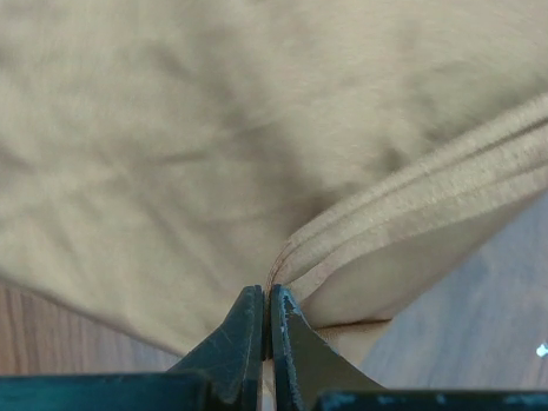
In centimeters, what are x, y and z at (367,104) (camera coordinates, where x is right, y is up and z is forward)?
(3.5, 3.8, 17.7)

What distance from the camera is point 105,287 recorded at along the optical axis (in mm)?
200

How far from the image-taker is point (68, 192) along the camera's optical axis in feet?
0.638

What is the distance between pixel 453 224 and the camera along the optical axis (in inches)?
6.90

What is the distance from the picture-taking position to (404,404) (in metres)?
0.032

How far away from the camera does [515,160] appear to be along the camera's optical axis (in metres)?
0.167

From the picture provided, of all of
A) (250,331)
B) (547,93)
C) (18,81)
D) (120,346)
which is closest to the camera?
(250,331)

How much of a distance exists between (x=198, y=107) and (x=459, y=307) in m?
0.131

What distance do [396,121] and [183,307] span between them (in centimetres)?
11.7

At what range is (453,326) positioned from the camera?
0.618 ft

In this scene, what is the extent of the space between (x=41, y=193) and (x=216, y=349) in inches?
5.46

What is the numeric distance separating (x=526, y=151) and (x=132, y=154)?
0.485ft

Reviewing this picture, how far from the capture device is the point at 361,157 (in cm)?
18.1

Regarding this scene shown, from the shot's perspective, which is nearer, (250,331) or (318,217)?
(250,331)

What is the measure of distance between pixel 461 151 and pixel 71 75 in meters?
0.149

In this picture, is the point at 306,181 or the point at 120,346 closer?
the point at 306,181

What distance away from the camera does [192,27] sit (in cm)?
17.3

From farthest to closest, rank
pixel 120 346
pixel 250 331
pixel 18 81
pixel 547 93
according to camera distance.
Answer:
1. pixel 120 346
2. pixel 18 81
3. pixel 547 93
4. pixel 250 331

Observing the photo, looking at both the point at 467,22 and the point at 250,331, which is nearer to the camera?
the point at 250,331

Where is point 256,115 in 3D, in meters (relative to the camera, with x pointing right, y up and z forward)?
(-0.007, 0.034, 0.179)

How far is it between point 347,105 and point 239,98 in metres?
0.040

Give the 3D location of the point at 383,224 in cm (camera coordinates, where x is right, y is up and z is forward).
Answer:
(4.2, -0.7, 17.9)

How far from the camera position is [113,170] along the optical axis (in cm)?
19.1
